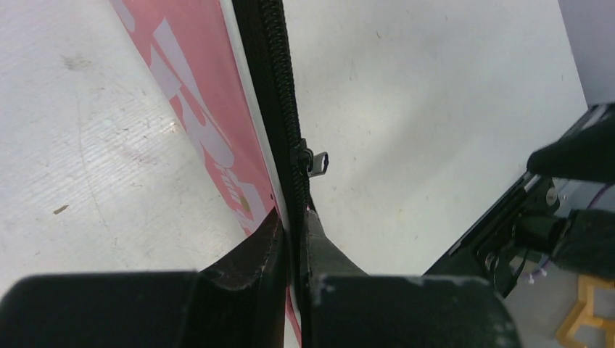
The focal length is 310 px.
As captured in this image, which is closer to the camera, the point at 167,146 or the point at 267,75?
the point at 267,75

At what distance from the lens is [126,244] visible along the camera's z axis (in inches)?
11.88

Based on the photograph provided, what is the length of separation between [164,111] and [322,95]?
0.552ft

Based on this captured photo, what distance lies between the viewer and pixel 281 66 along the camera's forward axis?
0.087m

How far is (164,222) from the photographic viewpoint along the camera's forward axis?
31.2cm

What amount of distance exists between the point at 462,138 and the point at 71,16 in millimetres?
471

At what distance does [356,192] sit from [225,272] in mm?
329

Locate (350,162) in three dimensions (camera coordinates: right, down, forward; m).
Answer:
(0.055, -0.020, 0.384)

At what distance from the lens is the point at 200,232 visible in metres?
0.327

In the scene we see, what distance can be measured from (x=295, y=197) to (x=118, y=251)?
269 mm

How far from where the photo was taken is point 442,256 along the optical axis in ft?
1.515

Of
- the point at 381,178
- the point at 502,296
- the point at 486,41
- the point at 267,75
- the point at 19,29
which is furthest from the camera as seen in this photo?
the point at 502,296

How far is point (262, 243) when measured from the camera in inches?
3.85

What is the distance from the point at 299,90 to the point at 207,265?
21.5 centimetres

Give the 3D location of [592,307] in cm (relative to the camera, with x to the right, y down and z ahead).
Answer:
(55.3, 25.0, 60.0)

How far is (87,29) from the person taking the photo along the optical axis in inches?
10.62

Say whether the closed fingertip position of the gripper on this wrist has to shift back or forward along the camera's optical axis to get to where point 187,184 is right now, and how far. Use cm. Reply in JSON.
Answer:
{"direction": "forward", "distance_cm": 16.7}

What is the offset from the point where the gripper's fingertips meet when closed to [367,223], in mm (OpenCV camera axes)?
(84, 42, 255)

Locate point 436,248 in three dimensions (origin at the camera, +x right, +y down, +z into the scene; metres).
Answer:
(0.190, 0.102, 0.455)

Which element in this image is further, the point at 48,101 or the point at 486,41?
the point at 486,41

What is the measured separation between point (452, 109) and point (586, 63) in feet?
1.017

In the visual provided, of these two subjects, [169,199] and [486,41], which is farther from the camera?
[486,41]

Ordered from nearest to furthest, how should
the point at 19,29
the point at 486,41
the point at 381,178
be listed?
1. the point at 19,29
2. the point at 381,178
3. the point at 486,41

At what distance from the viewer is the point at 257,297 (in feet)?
0.193

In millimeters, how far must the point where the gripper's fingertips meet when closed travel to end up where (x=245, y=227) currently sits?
192

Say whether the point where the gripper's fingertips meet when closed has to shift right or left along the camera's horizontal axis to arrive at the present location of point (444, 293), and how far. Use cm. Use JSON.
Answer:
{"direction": "right", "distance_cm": 1.9}

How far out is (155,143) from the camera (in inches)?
11.84
